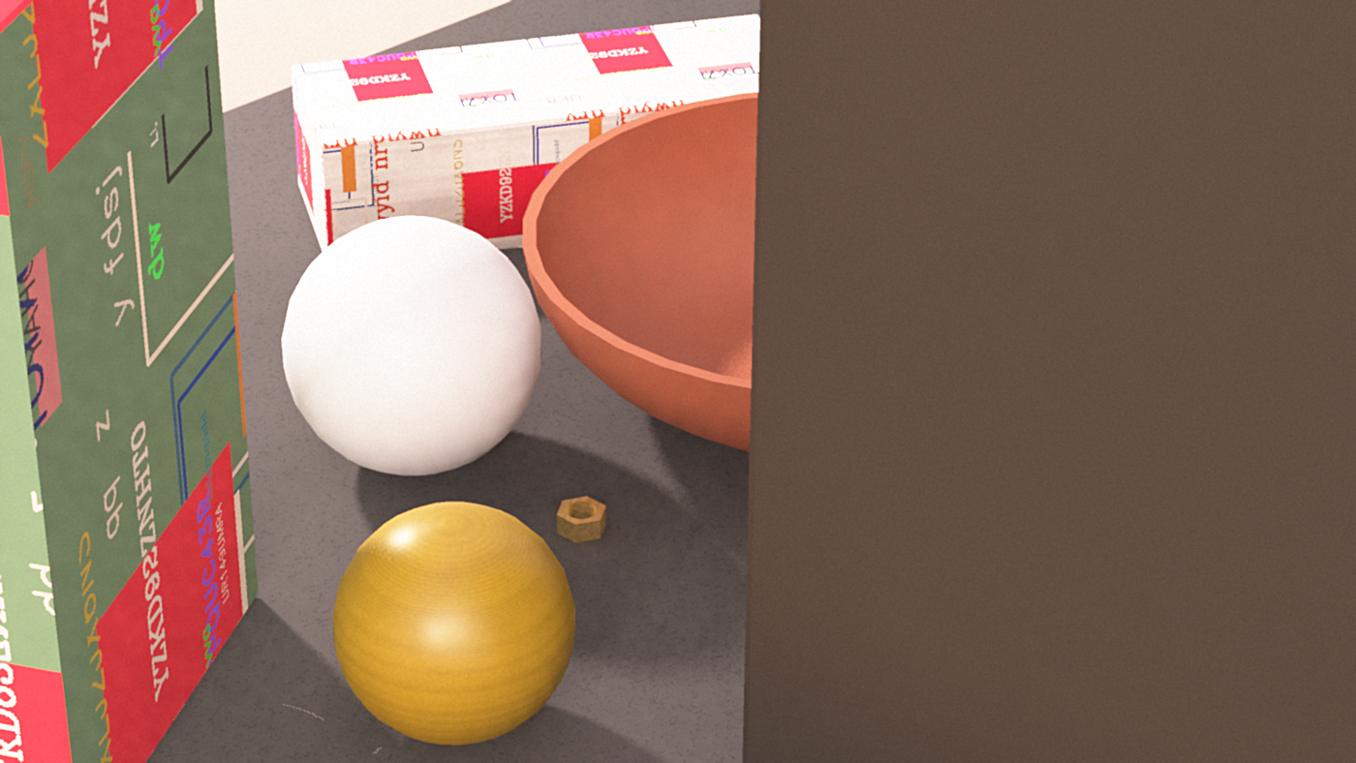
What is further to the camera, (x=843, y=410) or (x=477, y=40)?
(x=477, y=40)

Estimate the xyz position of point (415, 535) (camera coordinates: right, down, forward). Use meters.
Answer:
(-0.050, 0.030, 0.629)

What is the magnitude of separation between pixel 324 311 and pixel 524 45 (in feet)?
0.511

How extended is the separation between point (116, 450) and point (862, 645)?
0.163 metres

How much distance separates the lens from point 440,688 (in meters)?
0.622

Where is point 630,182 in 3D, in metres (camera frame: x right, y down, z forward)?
(-0.012, -0.048, 0.792)

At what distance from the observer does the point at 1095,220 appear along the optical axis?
44.5 cm

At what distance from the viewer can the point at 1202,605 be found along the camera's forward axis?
0.460 metres

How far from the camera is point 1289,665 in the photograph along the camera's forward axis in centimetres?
45.3

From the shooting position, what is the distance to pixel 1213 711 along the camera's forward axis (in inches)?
18.37

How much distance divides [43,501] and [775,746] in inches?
5.42

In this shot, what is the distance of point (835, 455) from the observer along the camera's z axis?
0.501 meters

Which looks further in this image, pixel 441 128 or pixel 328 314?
pixel 441 128

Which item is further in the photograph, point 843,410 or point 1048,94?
point 843,410

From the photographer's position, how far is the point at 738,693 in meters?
0.664

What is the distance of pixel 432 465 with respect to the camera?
0.712 meters

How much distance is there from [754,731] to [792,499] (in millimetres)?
50

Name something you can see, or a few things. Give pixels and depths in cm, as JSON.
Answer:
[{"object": "nut", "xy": [581, 519], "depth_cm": 70.7}]
